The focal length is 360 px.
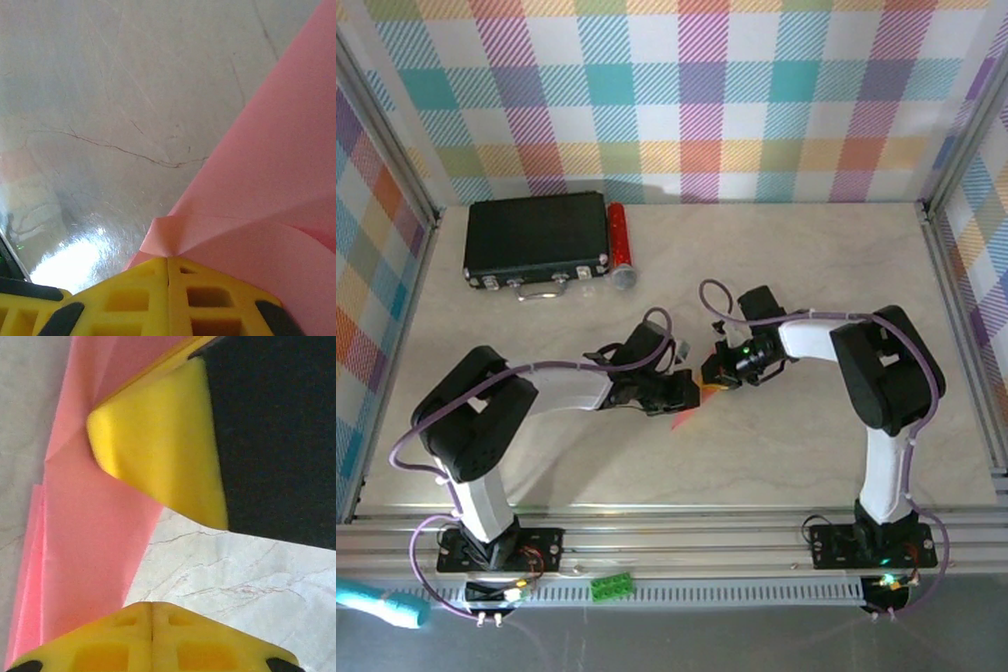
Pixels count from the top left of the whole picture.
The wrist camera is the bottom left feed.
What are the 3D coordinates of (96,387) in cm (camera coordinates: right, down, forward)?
(-1.8, -3.0, 8.9)

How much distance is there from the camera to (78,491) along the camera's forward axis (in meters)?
0.09

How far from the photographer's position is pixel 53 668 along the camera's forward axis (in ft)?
0.20

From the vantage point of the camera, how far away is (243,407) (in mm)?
62

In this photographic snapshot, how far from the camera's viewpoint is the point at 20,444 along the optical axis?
7.9 cm

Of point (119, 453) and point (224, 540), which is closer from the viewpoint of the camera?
point (119, 453)

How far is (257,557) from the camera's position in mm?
165

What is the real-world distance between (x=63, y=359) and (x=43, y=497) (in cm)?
3.3

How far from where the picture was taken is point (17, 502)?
0.08 metres

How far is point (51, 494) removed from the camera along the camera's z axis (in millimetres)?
87

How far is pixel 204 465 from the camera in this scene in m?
0.07

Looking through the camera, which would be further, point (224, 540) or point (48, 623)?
point (224, 540)

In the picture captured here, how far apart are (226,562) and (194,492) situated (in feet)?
0.27

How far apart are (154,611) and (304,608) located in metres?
0.16

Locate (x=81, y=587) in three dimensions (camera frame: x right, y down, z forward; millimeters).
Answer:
(-24, 23, 99)

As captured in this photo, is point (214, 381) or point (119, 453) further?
point (119, 453)

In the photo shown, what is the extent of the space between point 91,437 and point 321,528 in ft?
0.18
